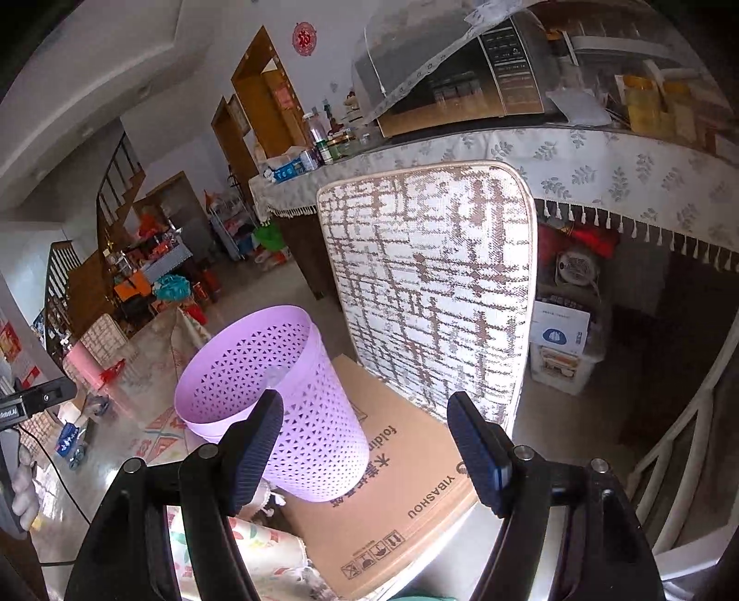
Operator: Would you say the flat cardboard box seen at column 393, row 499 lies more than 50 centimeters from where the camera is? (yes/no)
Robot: no
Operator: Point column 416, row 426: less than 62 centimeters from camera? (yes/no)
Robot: yes
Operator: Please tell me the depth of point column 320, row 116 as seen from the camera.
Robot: Around 149.7 centimeters.
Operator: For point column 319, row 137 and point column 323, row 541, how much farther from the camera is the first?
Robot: Looks like 69.1 centimeters.
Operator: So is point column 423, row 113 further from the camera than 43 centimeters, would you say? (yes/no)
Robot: yes
